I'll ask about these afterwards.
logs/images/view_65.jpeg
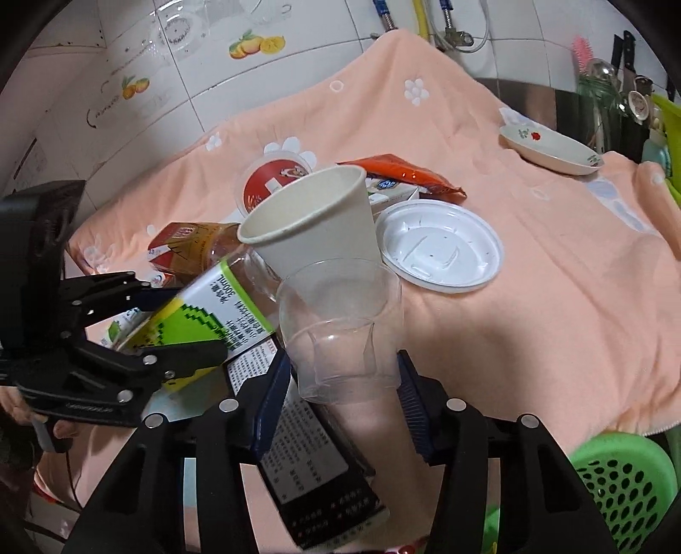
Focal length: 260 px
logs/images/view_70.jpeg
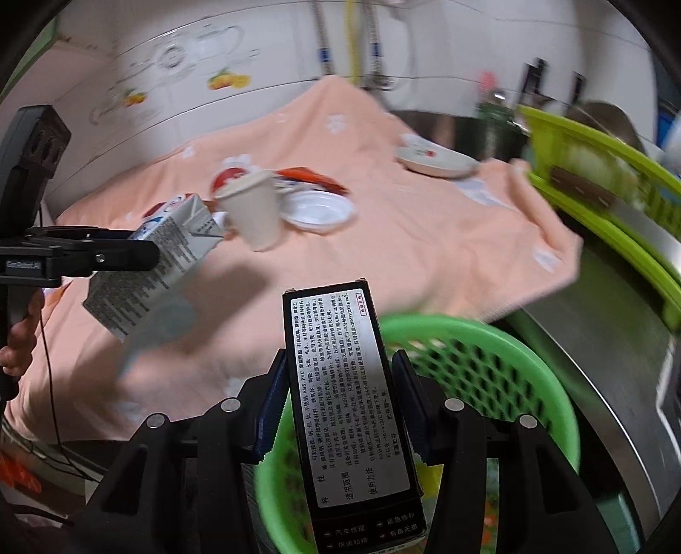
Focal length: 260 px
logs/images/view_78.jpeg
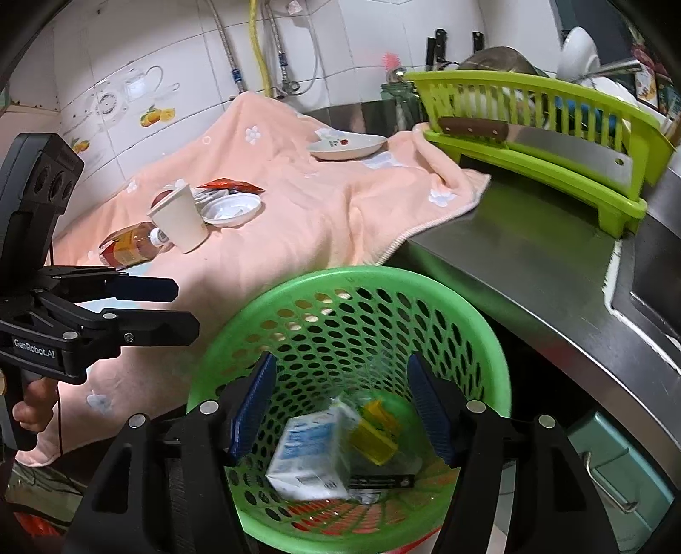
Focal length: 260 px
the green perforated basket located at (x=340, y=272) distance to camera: 29 cm
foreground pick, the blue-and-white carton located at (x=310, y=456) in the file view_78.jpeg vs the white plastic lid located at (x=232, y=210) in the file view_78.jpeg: the blue-and-white carton
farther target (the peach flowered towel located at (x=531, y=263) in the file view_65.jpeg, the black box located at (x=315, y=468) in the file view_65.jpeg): the peach flowered towel
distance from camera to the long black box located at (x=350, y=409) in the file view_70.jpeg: 9 cm
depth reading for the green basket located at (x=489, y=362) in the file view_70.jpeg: 23 cm
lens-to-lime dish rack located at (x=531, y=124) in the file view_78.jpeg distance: 22 cm
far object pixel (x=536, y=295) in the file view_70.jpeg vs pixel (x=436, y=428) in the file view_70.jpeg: pixel (x=536, y=295) in the file view_70.jpeg
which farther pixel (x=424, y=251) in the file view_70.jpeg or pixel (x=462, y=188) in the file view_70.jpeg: pixel (x=462, y=188) in the file view_70.jpeg
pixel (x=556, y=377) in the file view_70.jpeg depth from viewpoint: 17 cm
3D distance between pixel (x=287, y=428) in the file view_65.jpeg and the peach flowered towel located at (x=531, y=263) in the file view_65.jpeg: 19 cm
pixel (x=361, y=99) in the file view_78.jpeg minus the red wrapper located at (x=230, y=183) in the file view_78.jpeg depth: 18 cm
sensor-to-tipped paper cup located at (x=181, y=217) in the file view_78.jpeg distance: 30 cm
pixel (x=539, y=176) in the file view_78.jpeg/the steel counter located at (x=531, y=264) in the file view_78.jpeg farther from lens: pixel (x=539, y=176) in the file view_78.jpeg
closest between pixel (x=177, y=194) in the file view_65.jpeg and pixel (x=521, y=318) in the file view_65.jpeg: pixel (x=521, y=318) in the file view_65.jpeg
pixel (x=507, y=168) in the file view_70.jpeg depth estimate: 41 cm
